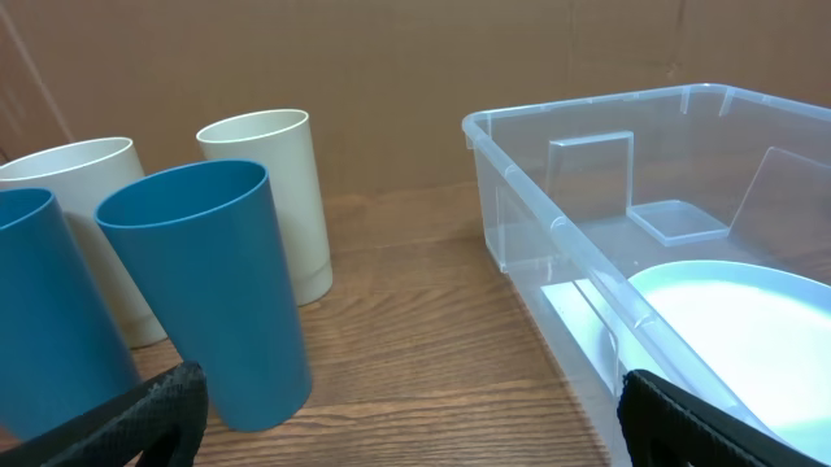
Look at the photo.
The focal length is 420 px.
How far should the jaws open to grab the blue cup near <186, 221> in centimeters? Leave out the unit.
Answer:
7.6
For the container near <656, 188> and the blue cup near <186, 221>, which is farther from the camera?
Answer:
container
